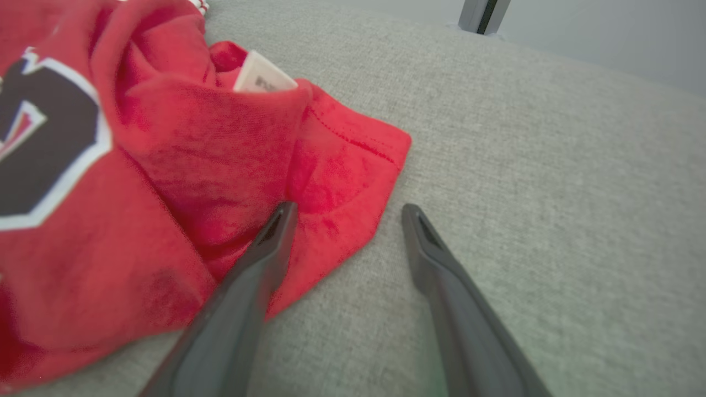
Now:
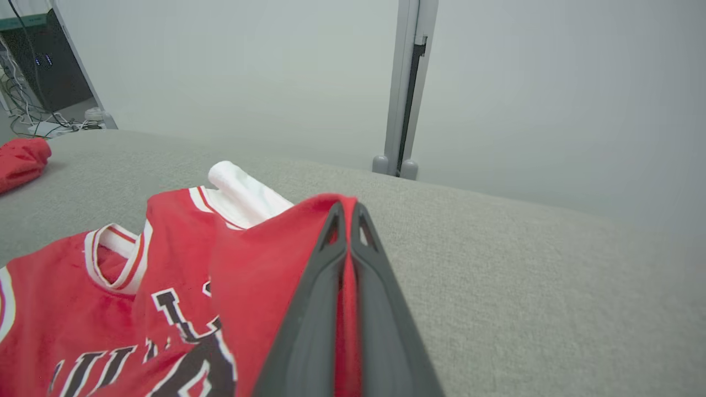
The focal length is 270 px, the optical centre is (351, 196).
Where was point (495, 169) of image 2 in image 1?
[620, 58]
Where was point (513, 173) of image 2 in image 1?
[644, 69]
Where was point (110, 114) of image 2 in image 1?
out of view
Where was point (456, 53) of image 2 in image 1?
out of view
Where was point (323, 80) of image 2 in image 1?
out of view
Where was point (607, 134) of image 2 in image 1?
out of view
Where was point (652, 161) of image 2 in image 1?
out of view
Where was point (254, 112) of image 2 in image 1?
out of view
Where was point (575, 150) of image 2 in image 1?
out of view
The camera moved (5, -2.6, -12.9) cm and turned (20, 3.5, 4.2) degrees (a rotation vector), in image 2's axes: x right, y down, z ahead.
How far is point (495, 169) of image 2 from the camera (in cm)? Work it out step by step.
In image 1: (620, 58)
Lens distortion: too large to triangulate
Estimated depth ~ 57.8 cm
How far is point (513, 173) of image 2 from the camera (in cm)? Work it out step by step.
In image 1: (644, 69)
Lens distortion: too large to triangulate
Estimated depth ~ 56.8 cm
